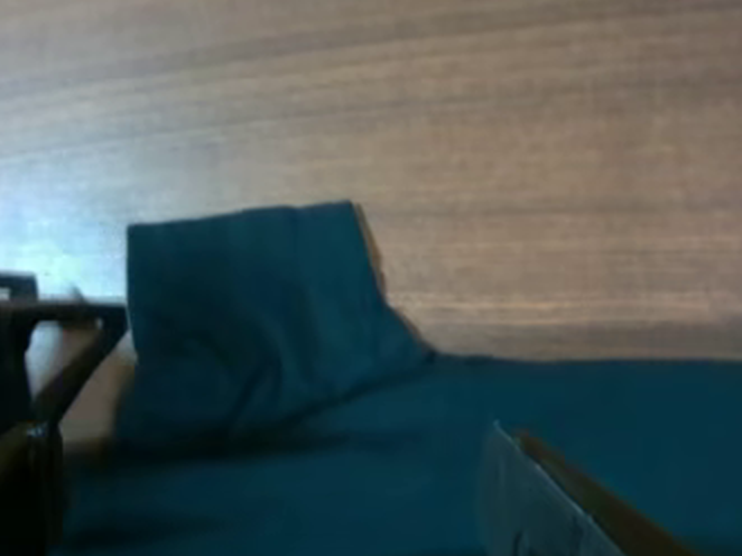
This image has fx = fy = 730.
sideways alignment to the long dark cloth garment at <281, 485> (cm):
right 0.4
jaw tips to the long dark cloth garment at <281, 485> forward along the approach axis (cm):
17.6
gripper-frame up/down to the long dark cloth garment at <281, 485> (cm):
down 19.0
